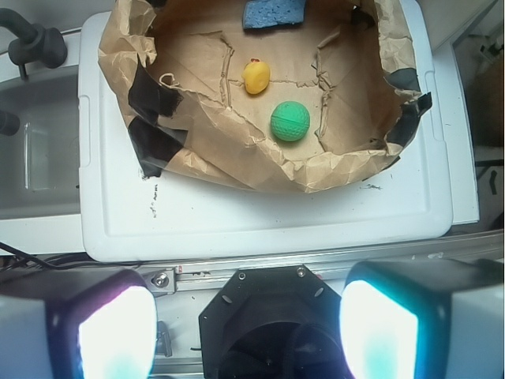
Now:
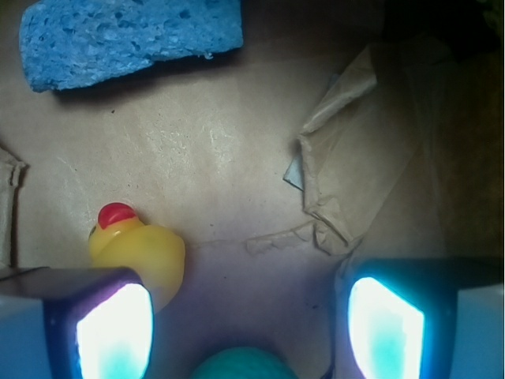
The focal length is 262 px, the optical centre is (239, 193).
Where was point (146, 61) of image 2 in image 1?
[276, 23]
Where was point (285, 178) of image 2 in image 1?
[311, 65]
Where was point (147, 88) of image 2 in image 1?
[272, 32]
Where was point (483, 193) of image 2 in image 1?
[379, 73]
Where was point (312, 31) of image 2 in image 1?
[327, 20]
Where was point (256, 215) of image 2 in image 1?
[300, 74]
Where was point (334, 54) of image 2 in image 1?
[334, 28]
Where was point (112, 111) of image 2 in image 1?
[261, 38]
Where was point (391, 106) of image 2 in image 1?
[351, 45]
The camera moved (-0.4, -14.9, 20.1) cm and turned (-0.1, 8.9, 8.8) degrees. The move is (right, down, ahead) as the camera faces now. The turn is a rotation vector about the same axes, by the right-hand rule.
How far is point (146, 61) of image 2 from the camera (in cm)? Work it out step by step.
In image 1: (276, 23)
Lens distortion: too large to triangulate
Depth by eye ≈ 7.7 cm
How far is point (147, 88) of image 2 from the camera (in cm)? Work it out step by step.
In image 1: (272, 32)
Lens distortion: small
Without the rotation = (272, 32) rotated by (0.1, -8.9, -8.8) degrees = (206, 31)
Shift in x = 206 - 147 = 59 px
Pixels from centre = 206 - 239 = -33 px
Depth = (focal length × move right - pixels from centre × move ahead) / shift = (262 × (-0.4) - (-33) × 20.1) / 59 = (-104.8 - (-663.3)) / 59 = 558.5 / 59 = 9.5 cm
